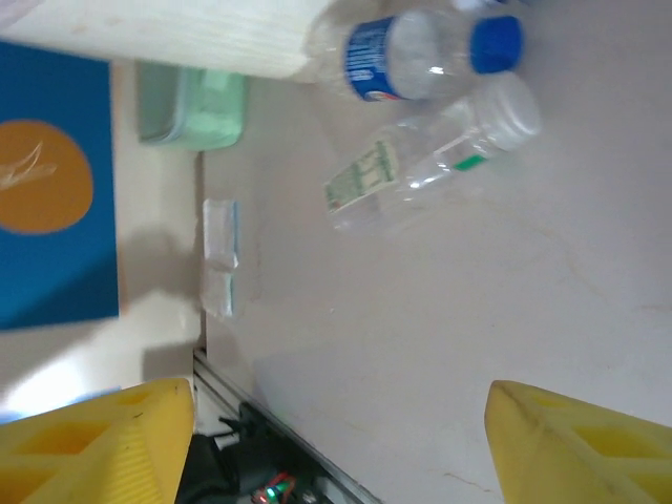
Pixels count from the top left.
Question: Which should be considered closer to the gripper's fingertips, the bottle near 410,160 or the blue cap near 498,37?
a. the blue cap
b. the bottle
Answer: b. the bottle

Question: Horizontally speaking, does the white cap near 507,110 need to move left or right to be in the middle of the image?
a. left
b. right
Answer: a. left

